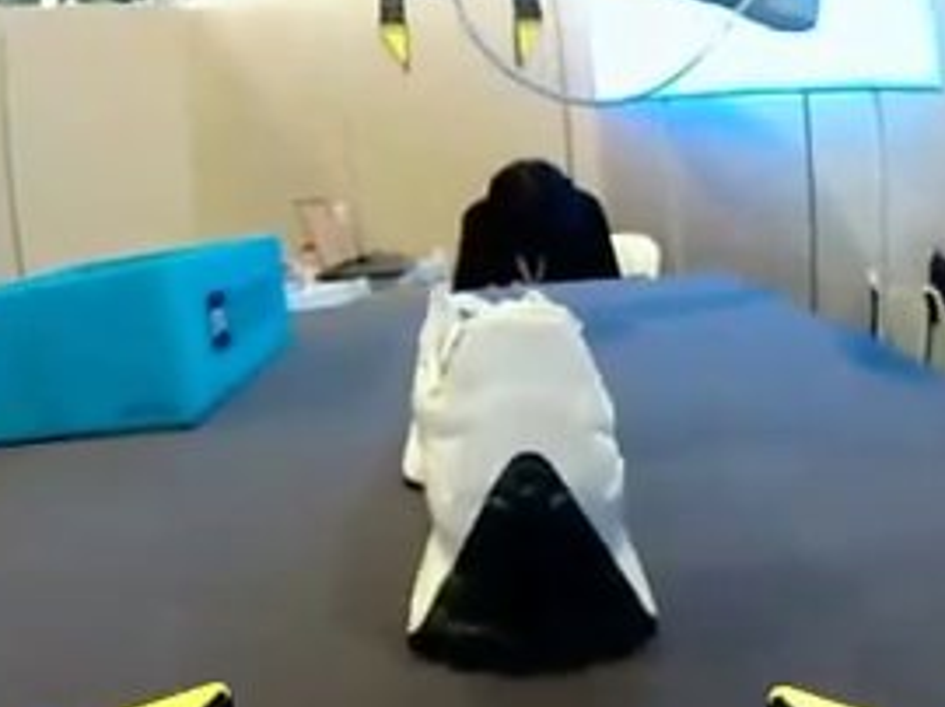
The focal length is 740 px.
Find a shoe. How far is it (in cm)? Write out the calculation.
Location: (530, 586)
Endpoints: (428, 507), (622, 465)
Apparent span = √((622 − 428)² + (507 − 465)²) = 198 px
True span ≈ 6.9 cm
Depth = focal length × true span ÷ apparent span = 740 × 6.9 ÷ 198 = 25.8 cm
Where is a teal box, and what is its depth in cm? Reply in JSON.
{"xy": [134, 341], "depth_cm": 55.1}
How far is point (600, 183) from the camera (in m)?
2.377
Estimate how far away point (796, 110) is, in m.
2.135
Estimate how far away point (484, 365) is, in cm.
23.7
